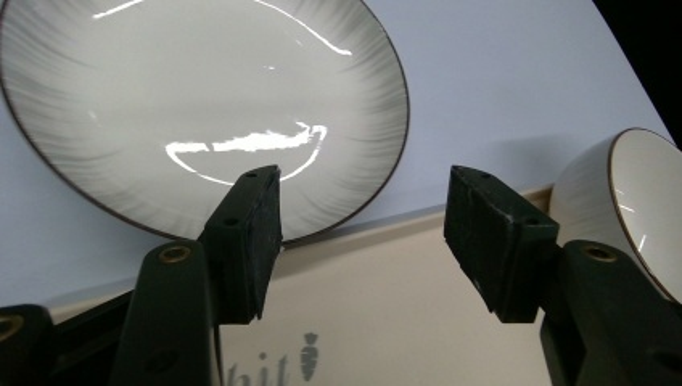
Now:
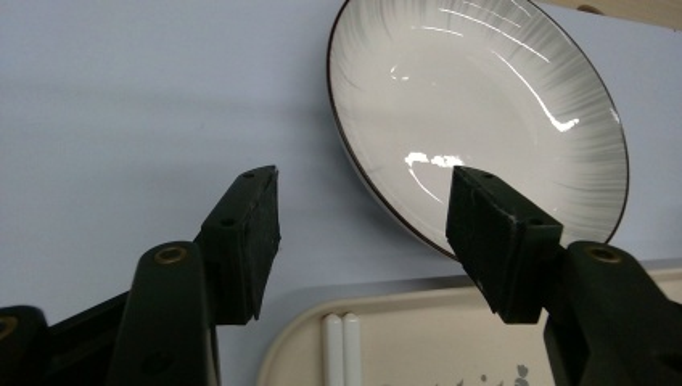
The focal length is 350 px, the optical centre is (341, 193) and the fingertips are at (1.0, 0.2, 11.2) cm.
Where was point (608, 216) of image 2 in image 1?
[387, 164]
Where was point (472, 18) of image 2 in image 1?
out of view
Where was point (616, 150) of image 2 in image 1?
[399, 95]
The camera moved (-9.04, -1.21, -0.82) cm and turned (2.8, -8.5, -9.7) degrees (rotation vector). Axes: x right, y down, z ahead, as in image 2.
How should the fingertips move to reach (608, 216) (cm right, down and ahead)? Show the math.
Same point in image 1: (387, 164)
Lens distortion: small
Corrected for the turn = (387, 164) rotated by (-2.8, 8.5, 9.7) degrees = (444, 193)
Parallax in x = 444 - 608 = -164 px
Pixels from centre = 444 - 341 = 103 px
Depth = (focal length · move right - pixels from centre · move ahead) / parallax = (350 · (-9.04) - 103 · (-0.82)) / (-164) = (-3164 - (-84.46)) / (-164) = -3079.54 / (-164) = 18.8 cm
Right of the camera ≈ 14.5 cm
Down from the camera ≈ 1.3 cm
Offset = (right, down, depth) - fingertips = (14.5, 1.3, 18.8) - (1.0, 0.2, 11.2) = (13.5, 1.1, 7.6) cm
Is that point where the fingertips would close? no
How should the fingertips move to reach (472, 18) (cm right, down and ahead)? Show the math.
Same point in image 1: out of view, so can't triangulate
Depth by eye ≈ 22.2 cm
Right of the camera = (x - centre x) · depth / focal length = (472 - 341) · 22.2 / 350 = 8.3 cm
Down from the camera = (y - centre y) · depth / focal length = (18 - 193) · 22.2 / 350 = -11.1 cm
Offset = (right, down, depth) - fingertips = (8.3, -11.1, 22.2) - (1.0, 0.2, 11.2) = (7.3, -11.3, 11.0) cm
Is that point where the fingertips would close? no
